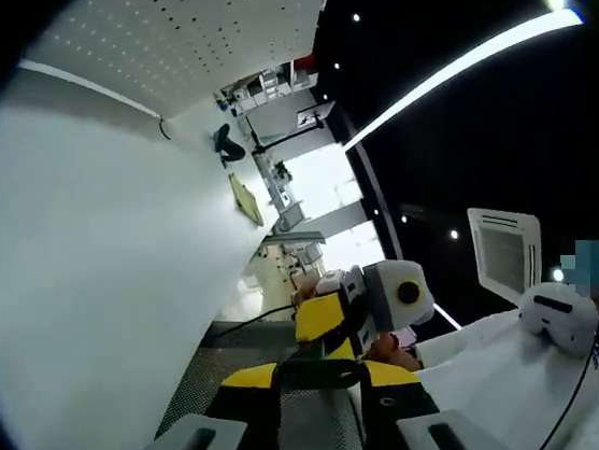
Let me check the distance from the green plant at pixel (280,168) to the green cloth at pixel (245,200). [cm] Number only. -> 324.5
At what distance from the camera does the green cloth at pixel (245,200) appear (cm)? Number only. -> 87.2
